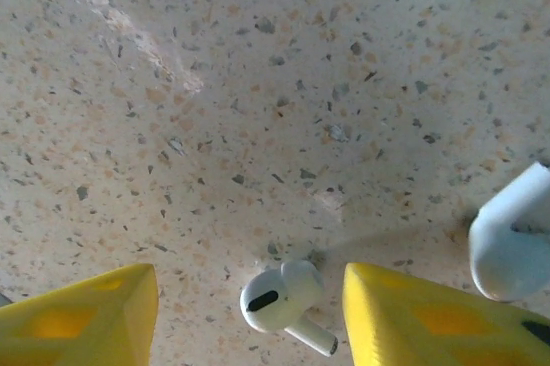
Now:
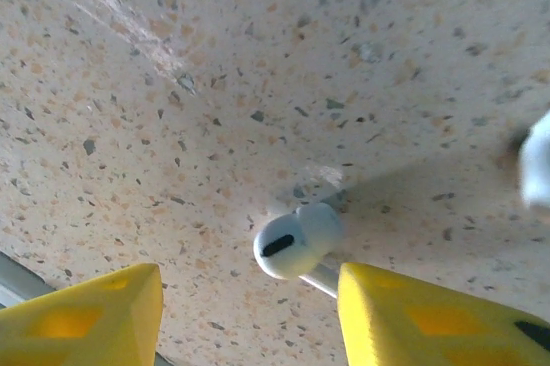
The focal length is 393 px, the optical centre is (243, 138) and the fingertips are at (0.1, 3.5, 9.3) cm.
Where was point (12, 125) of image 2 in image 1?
[11, 168]
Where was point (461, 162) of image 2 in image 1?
[419, 233]
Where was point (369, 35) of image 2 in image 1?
[339, 118]
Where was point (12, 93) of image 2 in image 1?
[14, 139]
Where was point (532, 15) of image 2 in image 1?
[479, 114]
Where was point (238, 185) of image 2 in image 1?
[217, 238]
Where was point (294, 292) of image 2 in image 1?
[265, 340]
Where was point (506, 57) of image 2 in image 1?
[457, 147]
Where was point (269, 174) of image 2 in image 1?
[246, 231]
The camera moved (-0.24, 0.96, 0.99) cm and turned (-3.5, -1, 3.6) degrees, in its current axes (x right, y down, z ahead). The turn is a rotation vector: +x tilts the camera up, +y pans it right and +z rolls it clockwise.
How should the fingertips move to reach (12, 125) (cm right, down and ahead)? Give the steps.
Match in image 1: (11, 168)
Lens distortion: small
Without the rotation = (11, 168) rotated by (3.5, 1, -3.6) degrees = (23, 158)
Parallax in y = 158 − 125 = 33 px
Pixels from centre = 158 − 138 = 20 px
Depth = (focal length × move down − pixels from centre × move ahead) / parallax = (393 × 0.96 − 20 × 0.99) / 33 = (377.28 − 19.8) / 33 = 357.48 / 33 = 10.8 cm
Right of the camera = (x − centre x) × depth / focal length = (12 − 243) × 10.8 / 393 = -6.3 cm
Down from the camera = (y − centre y) × depth / focal length = (125 − 138) × 10.8 / 393 = -0.4 cm
Offset = (right, down, depth) − fingertips = (-6.3, -0.4, 10.8) − (0.1, 3.5, 9.3) = (-6.4, -3.9, 1.5) cm
Between the fingers? no
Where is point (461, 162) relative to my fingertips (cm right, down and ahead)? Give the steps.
Match in image 1: (419, 233)
Lens distortion: small
Without the rotation = (419, 233) rotated by (3.5, 1, -3.6) degrees = (430, 197)
Parallax in y = 197 − 162 = 35 px
Pixels from centre = 197 − 138 = 59 px
Depth = (focal length × move down − pixels from centre × move ahead) / parallax = (393 × 0.96 − 59 × 0.99) / 35 = (377.28 − 58.41) / 35 = 318.87 / 35 = 9.1 cm
Right of the camera = (x − centre x) × depth / focal length = (461 − 243) × 9.1 / 393 = 5.0 cm
Down from the camera = (y − centre y) × depth / focal length = (162 − 138) × 9.1 / 393 = 0.6 cm
Offset = (right, down, depth) − fingertips = (5.0, 0.6, 9.1) − (0.1, 3.5, 9.3) = (4.9, -2.9, -0.2) cm
Between the fingers? no
